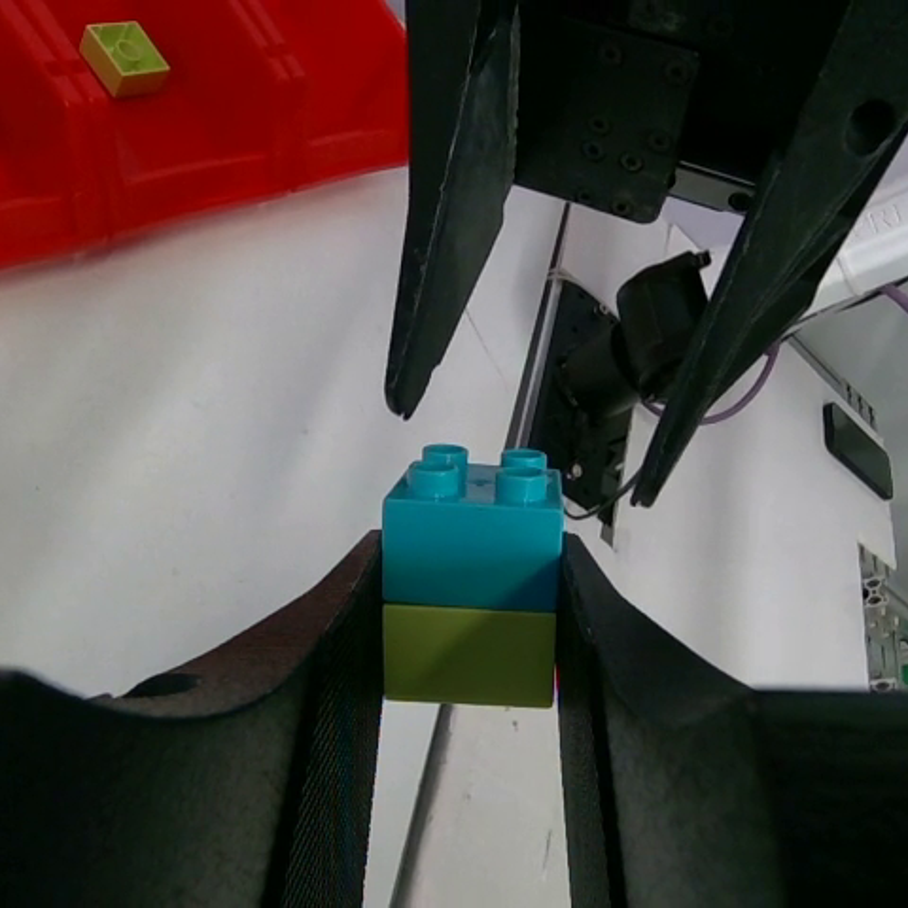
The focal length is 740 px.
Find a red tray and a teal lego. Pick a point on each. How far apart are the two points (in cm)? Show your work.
Red tray: at (282, 99), depth: about 40.9 cm
Teal lego: at (471, 540), depth: about 12.6 cm
Gap across the image: about 24.4 cm
Depth gap = 40.9 - 12.6 = 28.3 cm
Distance = sqrt(gap across the image^2 + depth gap^2) = sqrt(24.4^2 + 28.3^2) = 37.4 cm
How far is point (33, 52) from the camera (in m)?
0.313
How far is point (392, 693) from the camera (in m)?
0.134
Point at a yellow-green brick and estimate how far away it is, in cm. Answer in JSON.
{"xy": [479, 657], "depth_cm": 13.1}
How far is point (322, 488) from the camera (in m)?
0.425
